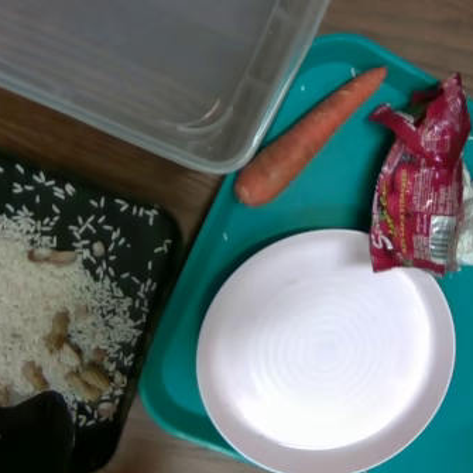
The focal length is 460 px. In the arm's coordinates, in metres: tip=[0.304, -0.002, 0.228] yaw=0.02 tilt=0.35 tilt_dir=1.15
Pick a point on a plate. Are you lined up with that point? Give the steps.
Plate: at (325, 360)
Going straight down, the gripper lands at: (238, 255)
Offset right in the picture ~ 0.063 m
Offset up in the picture ~ -0.078 m
Picture right, in the arm's axes = (cos(yaw), sin(yaw)) = (cos(0.02), sin(0.02)) = (1.000, 0.020)
Picture up, in the arm's axes = (-sin(yaw), cos(yaw)) = (-0.020, 1.000)
Move = offset right * picture right + offset up * picture up = 0.063 * (1.000, 0.020) + (-0.078) * (-0.020, 1.000) = (0.065, -0.077) m
Goal = tip + move = (0.304, -0.002) + (0.065, -0.077) = (0.369, -0.079) m
Distance to move = sqrt(0.065**2 + (-0.077)**2) = 0.101 m
Lined up (within 0.02 m)? 0.101 >= 0.02, so no
